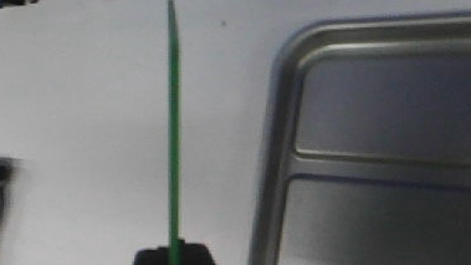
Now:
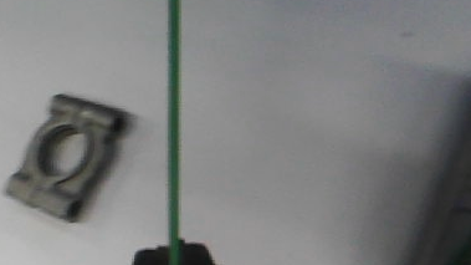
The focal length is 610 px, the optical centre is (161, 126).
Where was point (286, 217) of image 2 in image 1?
[153, 220]
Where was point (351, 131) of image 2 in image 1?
[192, 126]
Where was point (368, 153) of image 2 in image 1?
[209, 142]
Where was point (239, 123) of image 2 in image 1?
[102, 144]
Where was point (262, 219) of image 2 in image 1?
[135, 228]
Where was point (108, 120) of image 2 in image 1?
out of view
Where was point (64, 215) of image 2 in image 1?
out of view
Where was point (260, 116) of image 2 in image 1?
[118, 132]
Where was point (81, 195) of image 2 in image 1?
out of view
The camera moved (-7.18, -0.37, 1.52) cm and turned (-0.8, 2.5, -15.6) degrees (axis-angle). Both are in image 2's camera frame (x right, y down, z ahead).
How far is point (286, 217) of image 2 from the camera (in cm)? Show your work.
Same point in image 1: (153, 220)
Lens distortion: small
With the camera's turn undone = (153, 220) rotated by (0.8, -2.5, 15.6) degrees = (103, 202)
Shift in x = 103 − 286 = -183 px
Pixels from centre = 103 − 161 = -58 px
Depth = (focal length × move right − pixels from centre × move ahead) ÷ shift = (610 × (-7.18) − (-58) × 1.52) ÷ (-183) = (-4379.8 − (-88.16)) ÷ (-183) = -4291.64 ÷ (-183) = 23.5 cm
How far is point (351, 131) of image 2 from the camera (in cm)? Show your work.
Same point in image 1: (192, 126)
Lens distortion: small
With the camera's turn undone = (192, 126) rotated by (0.8, -2.5, 15.6) degrees = (166, 122)
Shift in x = 166 − 351 = -185 px
Pixels from centre = 166 − 161 = 5 px
Depth = (focal length × move right − pixels from centre × move ahead) ÷ shift = (610 × (-7.18) − 5 × 1.52) ÷ (-185) = (-4379.8 − 7.6) ÷ (-185) = -4387.4 ÷ (-185) = 23.7 cm
